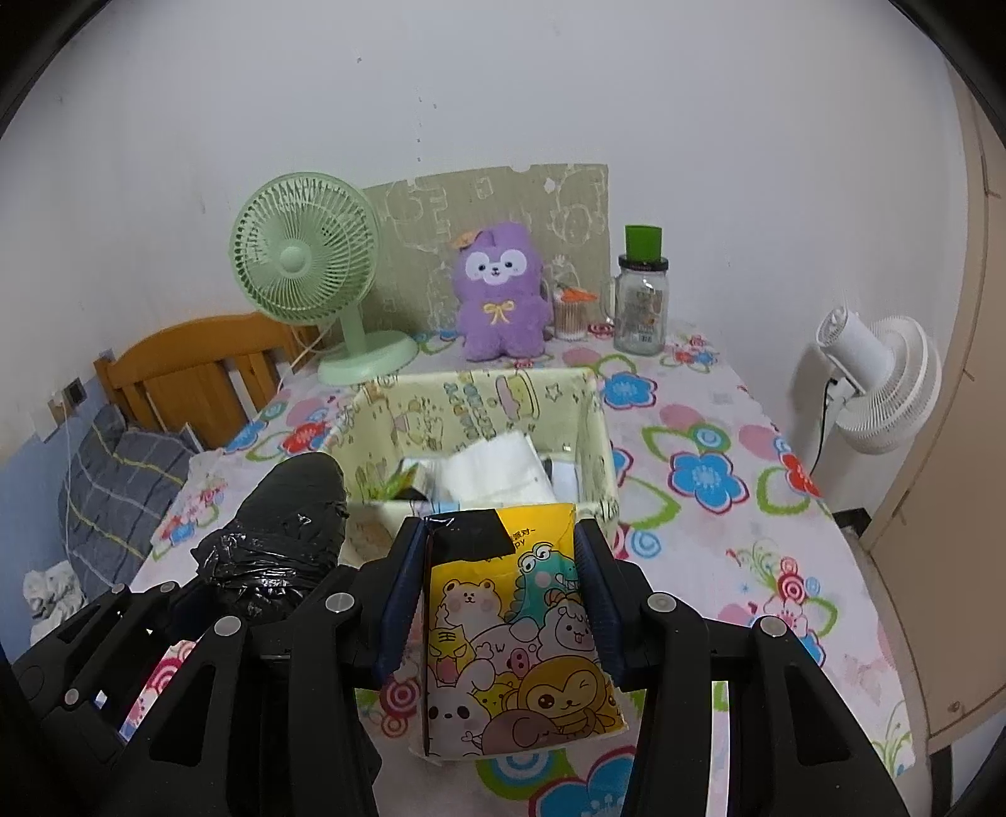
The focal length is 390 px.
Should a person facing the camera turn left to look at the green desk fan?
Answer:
No.
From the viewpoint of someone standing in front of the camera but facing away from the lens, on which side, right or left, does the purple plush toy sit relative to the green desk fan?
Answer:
Right.
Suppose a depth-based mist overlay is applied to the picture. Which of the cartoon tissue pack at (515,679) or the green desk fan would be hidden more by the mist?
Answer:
The green desk fan.
